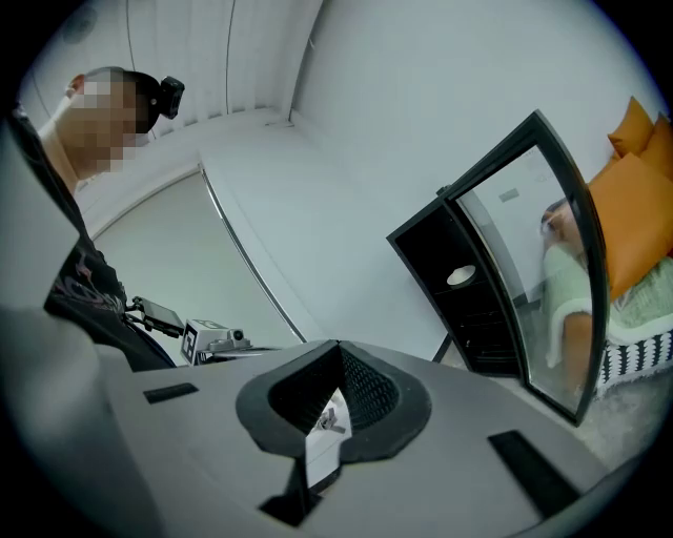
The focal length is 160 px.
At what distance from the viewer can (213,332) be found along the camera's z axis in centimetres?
19.4

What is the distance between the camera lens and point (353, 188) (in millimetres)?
1321

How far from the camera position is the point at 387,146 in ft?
3.182

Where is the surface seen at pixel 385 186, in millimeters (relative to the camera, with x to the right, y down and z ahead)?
(366, -611, 1143)

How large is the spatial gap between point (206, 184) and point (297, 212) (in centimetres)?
86.2

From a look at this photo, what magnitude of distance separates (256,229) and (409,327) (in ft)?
4.018

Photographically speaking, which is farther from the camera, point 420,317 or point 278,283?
point 420,317

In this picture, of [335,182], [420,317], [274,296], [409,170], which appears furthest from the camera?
[335,182]

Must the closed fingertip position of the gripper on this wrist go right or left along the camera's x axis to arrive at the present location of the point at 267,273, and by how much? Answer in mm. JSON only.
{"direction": "left", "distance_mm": 391}

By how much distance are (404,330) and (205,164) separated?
6.543 ft

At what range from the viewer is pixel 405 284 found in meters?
1.146

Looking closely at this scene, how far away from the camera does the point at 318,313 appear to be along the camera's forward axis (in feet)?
2.863

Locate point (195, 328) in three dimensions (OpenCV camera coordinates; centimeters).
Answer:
(-21.1, 9.4, 17.7)

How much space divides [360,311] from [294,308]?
396 millimetres

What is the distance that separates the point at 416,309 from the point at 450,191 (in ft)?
3.094

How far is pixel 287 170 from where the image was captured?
115.9 cm

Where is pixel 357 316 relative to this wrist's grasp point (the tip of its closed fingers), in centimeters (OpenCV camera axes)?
(12.1, 26.8, 83.7)

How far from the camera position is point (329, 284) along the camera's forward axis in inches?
37.55

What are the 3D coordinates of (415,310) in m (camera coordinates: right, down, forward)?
(0.582, 0.346, 1.103)

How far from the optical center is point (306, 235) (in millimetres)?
1011

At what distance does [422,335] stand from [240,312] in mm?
1245

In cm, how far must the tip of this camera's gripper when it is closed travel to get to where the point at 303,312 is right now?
79.4

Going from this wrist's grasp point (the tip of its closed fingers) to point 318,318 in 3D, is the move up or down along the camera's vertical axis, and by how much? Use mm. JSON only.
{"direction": "down", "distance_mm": 253}

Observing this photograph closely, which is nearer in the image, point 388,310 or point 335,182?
point 388,310

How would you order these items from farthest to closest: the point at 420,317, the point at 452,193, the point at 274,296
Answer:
the point at 420,317, the point at 274,296, the point at 452,193

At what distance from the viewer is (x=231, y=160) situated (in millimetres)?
1022
